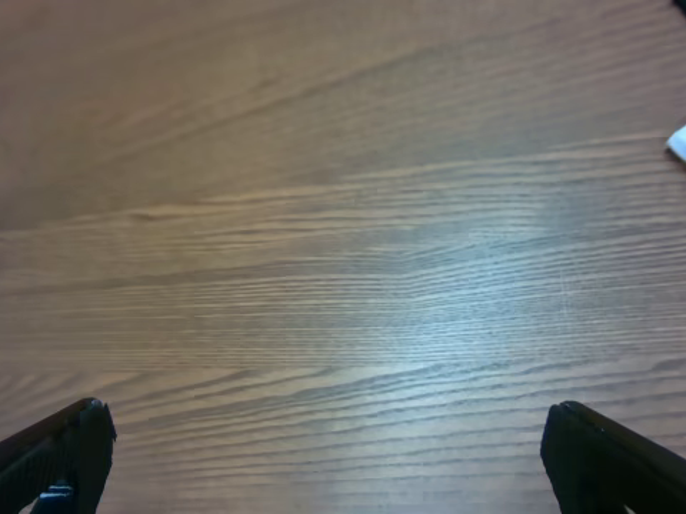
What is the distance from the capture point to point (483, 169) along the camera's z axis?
14.85 inches

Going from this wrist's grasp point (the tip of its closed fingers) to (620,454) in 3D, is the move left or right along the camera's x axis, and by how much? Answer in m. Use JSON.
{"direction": "right", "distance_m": 0.046}

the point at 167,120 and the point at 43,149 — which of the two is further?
the point at 43,149

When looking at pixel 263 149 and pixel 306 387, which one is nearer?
pixel 306 387

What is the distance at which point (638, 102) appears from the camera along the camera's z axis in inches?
14.08

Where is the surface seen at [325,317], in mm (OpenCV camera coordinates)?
(-15, 50, 381)

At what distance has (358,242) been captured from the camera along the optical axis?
1.281 ft

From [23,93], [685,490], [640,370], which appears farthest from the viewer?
[23,93]

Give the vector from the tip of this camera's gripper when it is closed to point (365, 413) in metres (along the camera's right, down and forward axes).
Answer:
(0.020, 0.084, 0.257)

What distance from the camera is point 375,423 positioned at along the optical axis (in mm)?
348

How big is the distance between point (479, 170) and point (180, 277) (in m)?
0.282

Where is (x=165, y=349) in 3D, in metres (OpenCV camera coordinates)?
(-0.161, 0.084, 0.414)

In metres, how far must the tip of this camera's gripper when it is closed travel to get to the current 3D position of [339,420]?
0.276

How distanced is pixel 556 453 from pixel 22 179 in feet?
2.039

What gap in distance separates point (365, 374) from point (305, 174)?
0.185 m

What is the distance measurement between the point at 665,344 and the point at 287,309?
272 millimetres

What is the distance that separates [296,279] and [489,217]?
0.541 feet

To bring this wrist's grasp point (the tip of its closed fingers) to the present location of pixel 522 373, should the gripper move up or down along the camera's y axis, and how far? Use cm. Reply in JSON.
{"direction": "down", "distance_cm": 4.7}

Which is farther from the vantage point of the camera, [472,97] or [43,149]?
[43,149]

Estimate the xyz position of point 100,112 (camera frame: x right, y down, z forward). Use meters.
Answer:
(-0.280, -0.168, 0.523)

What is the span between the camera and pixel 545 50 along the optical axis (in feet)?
1.280

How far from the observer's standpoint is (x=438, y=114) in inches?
15.82

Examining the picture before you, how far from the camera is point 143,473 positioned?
0.388 m

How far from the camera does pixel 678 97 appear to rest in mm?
350

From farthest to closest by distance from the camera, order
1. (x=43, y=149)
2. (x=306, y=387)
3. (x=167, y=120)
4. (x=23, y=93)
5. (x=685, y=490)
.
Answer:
(x=23, y=93), (x=43, y=149), (x=167, y=120), (x=306, y=387), (x=685, y=490)

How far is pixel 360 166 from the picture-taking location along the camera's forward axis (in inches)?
16.11

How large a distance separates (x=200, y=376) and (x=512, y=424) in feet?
0.825
